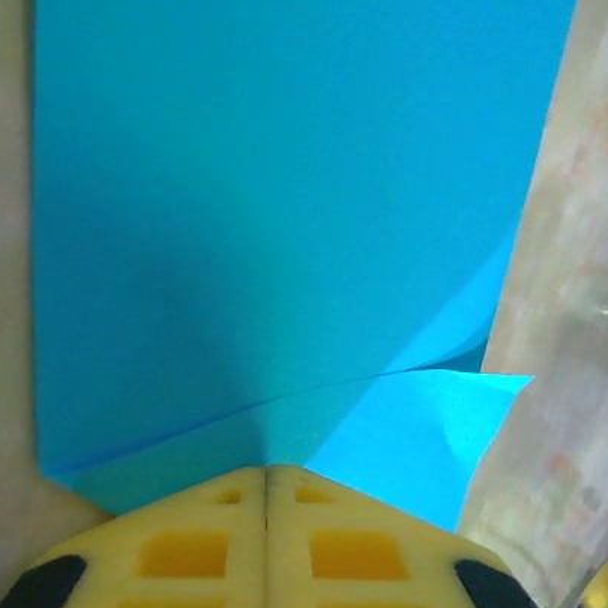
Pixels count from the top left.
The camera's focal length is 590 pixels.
To center the paper at [287, 114] on the tool axis, the gripper moves 2 millimeters right and 54 millimeters up.
The camera is separated from the paper at [287, 114] by 75 millimeters.
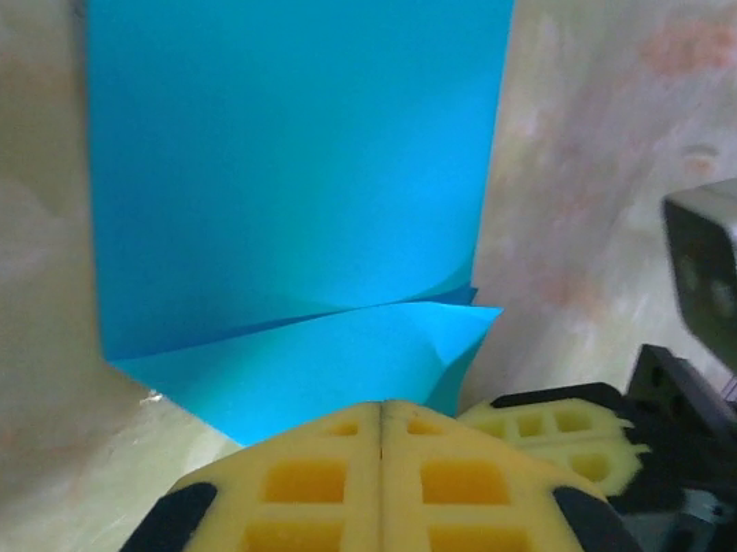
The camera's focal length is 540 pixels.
To center the paper at [297, 52] on the tool axis, the gripper moves 17 millimeters left and 52 millimeters up.
The camera is separated from the paper at [297, 52] by 102 millimeters.
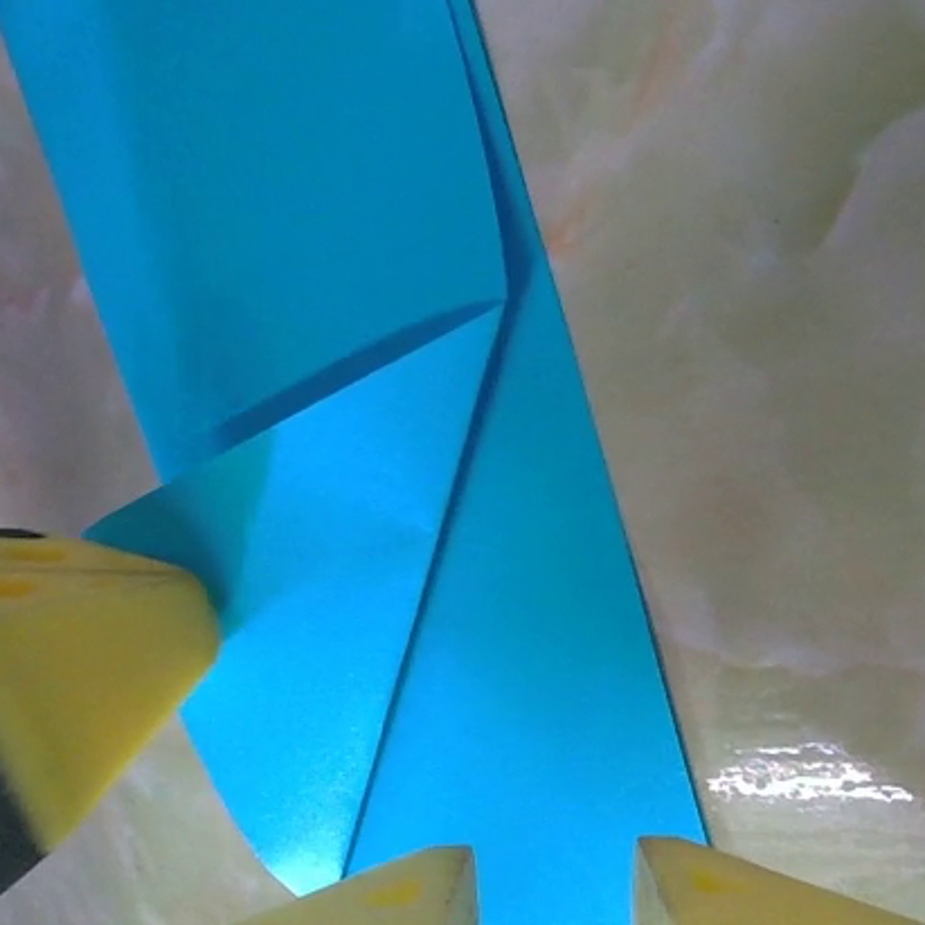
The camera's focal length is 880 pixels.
To center the paper at [289, 178] on the tool axis, the gripper moves 39 millimeters left and 66 millimeters up.
The camera is separated from the paper at [289, 178] by 129 millimeters.
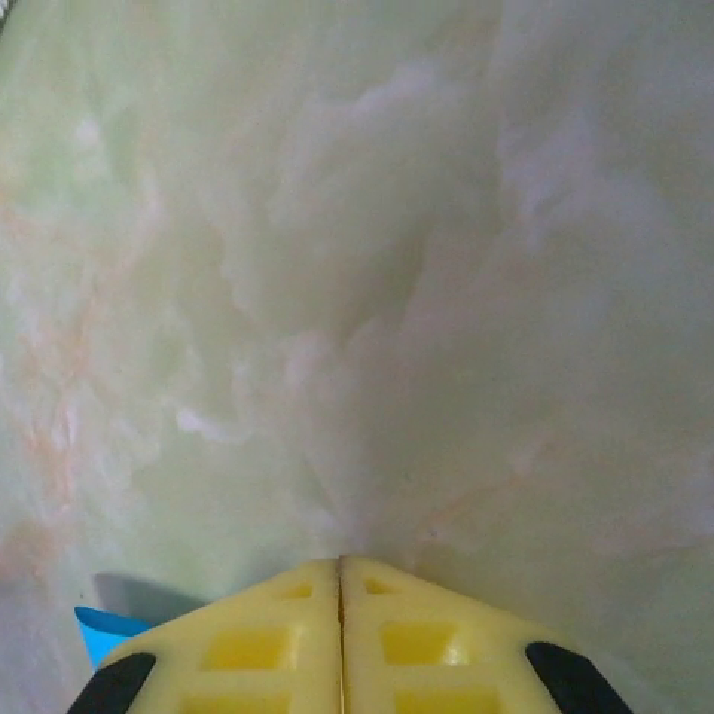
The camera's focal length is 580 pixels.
To center the blue paper at [104, 631] on the tool axis, the gripper moves 55 millimeters left and 45 millimeters down.
The camera is separated from the blue paper at [104, 631] by 137 millimeters.
